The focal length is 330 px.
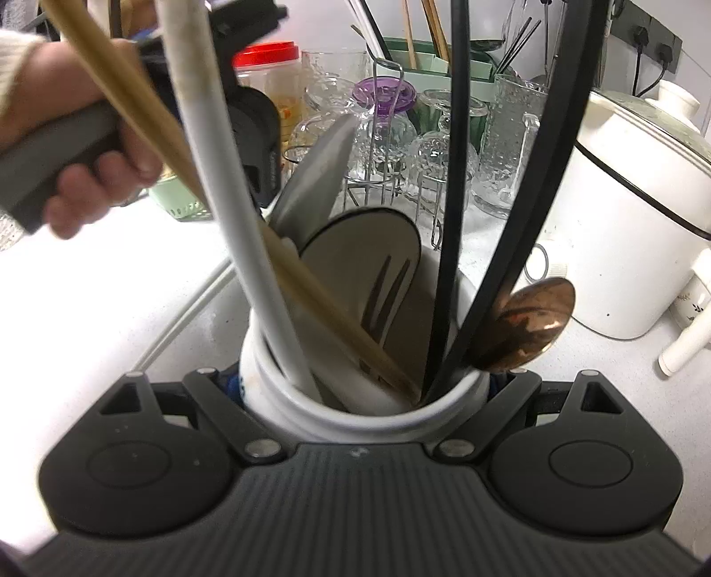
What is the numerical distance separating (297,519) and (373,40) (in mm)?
397

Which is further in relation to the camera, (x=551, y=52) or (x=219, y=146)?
(x=551, y=52)

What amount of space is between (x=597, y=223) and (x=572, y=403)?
0.642 feet

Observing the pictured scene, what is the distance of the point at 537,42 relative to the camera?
33.3cm

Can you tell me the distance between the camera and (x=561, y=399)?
0.078 m

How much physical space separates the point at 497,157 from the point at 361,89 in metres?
0.160

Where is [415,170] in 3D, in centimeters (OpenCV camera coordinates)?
(5.2, -9.7, 29.2)

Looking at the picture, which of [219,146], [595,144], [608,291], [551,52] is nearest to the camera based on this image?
[219,146]

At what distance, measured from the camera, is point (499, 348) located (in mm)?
73

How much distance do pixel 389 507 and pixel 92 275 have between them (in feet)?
1.161

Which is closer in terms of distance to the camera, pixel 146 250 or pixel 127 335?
pixel 127 335

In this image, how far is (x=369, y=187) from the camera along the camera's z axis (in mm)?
328

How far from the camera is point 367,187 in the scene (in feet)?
1.052

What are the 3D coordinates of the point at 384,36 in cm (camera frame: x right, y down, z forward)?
(3.3, -33.2, 37.0)

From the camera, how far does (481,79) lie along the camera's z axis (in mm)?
324

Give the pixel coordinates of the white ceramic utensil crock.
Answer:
[356,413]

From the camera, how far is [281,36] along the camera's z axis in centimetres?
36.2

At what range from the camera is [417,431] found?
72mm
